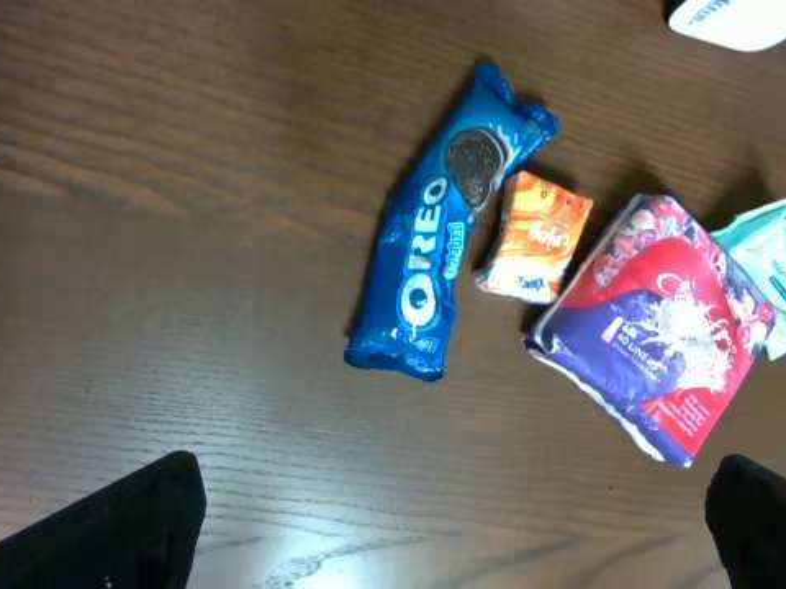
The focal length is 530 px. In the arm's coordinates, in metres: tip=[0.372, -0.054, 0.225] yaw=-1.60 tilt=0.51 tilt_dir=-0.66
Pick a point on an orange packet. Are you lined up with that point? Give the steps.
Orange packet: at (544, 211)
Going straight down, the gripper lands at: (330, 331)
Gap right in the picture: about 0.121 m
Gap up in the picture: about 0.072 m
Picture right, in the arm's axes = (cos(yaw), sin(yaw)) = (cos(-1.60), sin(-1.60)) = (-0.029, -1.000)
Picture up, in the arm's axes = (-sin(yaw), cos(yaw)) = (1.000, -0.029)
Move = gap right * picture right + gap up * picture up = 0.121 * (-0.029, -1.000) + 0.072 * (1.000, -0.029) = (0.068, -0.123) m
Goal = tip + move = (0.372, -0.054) + (0.068, -0.123) = (0.440, -0.177) m
Distance to move = sqrt(0.068^2 + (-0.123)^2) = 0.141 m
Lined up (within 0.02 m)? 0.141 >= 0.02, so no
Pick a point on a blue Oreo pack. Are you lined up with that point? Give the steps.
Blue Oreo pack: at (498, 130)
Going straight down, the gripper lands at: (330, 331)
Gap right in the picture: about 0.092 m
Gap up in the picture: about 0.118 m
Picture right, in the arm's axes = (cos(yaw), sin(yaw)) = (cos(-1.60), sin(-1.60)) = (-0.029, -1.000)
Picture up, in the arm's axes = (-sin(yaw), cos(yaw)) = (1.000, -0.029)
Move = gap right * picture right + gap up * picture up = 0.092 * (-0.029, -1.000) + 0.118 * (1.000, -0.029) = (0.115, -0.095) m
Goal = tip + move = (0.372, -0.054) + (0.115, -0.095) = (0.487, -0.149) m
Distance to move = sqrt(0.115^2 + (-0.095)^2) = 0.149 m
Lined up (within 0.02 m)? 0.149 >= 0.02, so no
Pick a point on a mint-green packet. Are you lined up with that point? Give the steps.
Mint-green packet: at (773, 244)
Going straight down, the gripper lands at: (330, 331)
Gap right in the picture: about 0.287 m
Gap up in the picture: about 0.055 m
Picture right, in the arm's axes = (cos(yaw), sin(yaw)) = (cos(-1.60), sin(-1.60)) = (-0.029, -1.000)
Picture up, in the arm's axes = (-sin(yaw), cos(yaw)) = (1.000, -0.029)
Move = gap right * picture right + gap up * picture up = 0.287 * (-0.029, -1.000) + 0.055 * (1.000, -0.029) = (0.047, -0.289) m
Goal = tip + move = (0.372, -0.054) + (0.047, -0.289) = (0.419, -0.343) m
Distance to move = sqrt(0.047^2 + (-0.289)^2) = 0.293 m
Lined up (within 0.02 m)? 0.293 >= 0.02, so no
